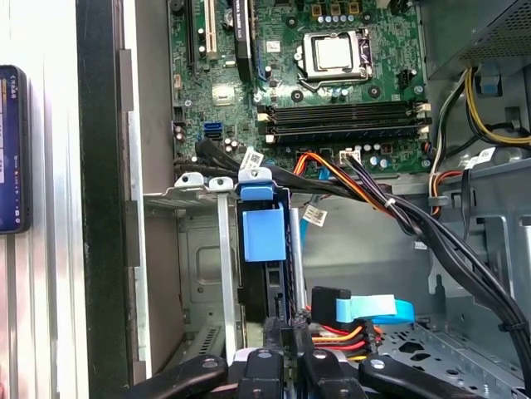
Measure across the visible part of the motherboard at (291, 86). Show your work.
Physical span ≈ 24.2 cm
Edges: (173, 86), (424, 86)
Span in the image = 424 - 173 = 251 px
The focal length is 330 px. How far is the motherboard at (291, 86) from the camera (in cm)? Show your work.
Distance from the camera = focal length * physical span / span in the image = 330 * 24.2 / 251 = 31.8 cm
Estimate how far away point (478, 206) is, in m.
0.245
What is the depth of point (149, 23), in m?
0.269
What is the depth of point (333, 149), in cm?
30.9
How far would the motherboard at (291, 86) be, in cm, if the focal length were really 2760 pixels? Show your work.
Distance from the camera = focal length * physical span / span in the image = 2760 * 24.2 / 251 = 266.1 cm
